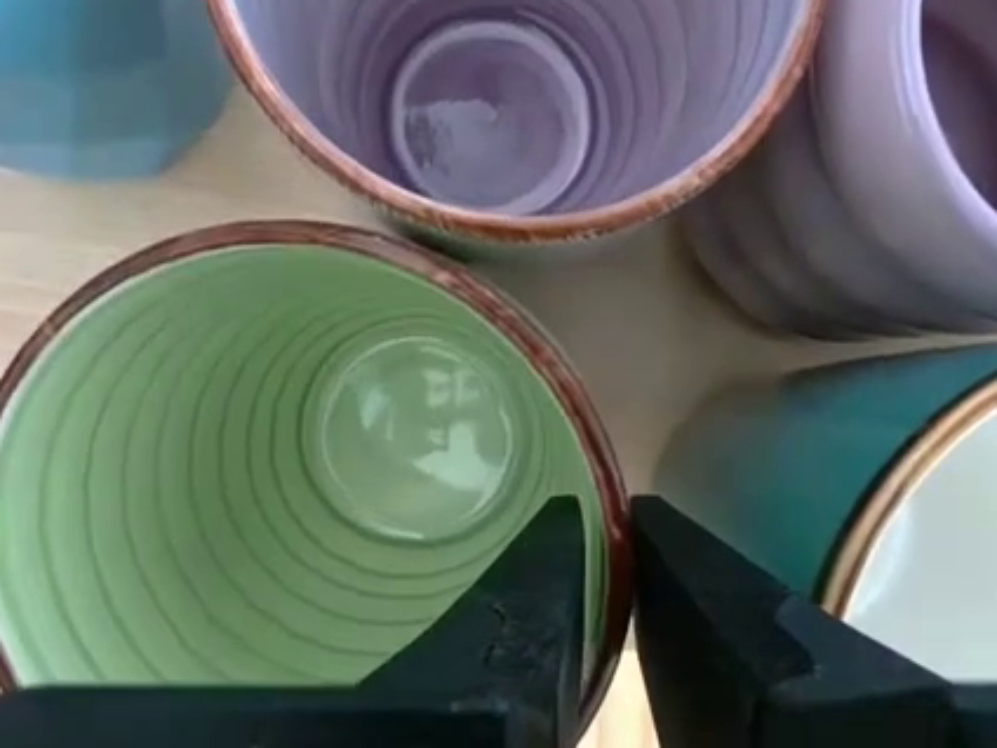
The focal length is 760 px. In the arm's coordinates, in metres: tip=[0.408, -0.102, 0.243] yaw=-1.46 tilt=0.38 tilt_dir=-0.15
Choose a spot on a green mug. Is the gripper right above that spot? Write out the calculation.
Green mug: pixel (290, 483)
Spot straight below the gripper: (539, 459)
Error right in the image ≈ -0.055 m
Error up in the image ≈ -0.001 m
Image right, in the arm's axes = (cos(yaw), sin(yaw)) = (cos(-1.46), sin(-1.46)) = (0.111, -0.994)
Image up, in the arm's axes = (-sin(yaw), cos(yaw)) = (0.994, 0.111)
Move = error right × image right + error up × image up = -0.055 × (0.111, -0.994) + (-0.001) × (0.994, 0.111) = (-0.007, 0.055) m
Target = tip + move = (0.408, -0.102) + (-0.007, 0.055) = (0.401, -0.047) m
Length of the move = √((-0.007)² + 0.055²) = 0.055 m
Lined up (within 0.02 m)? 0.055 ≥ 0.02, so no
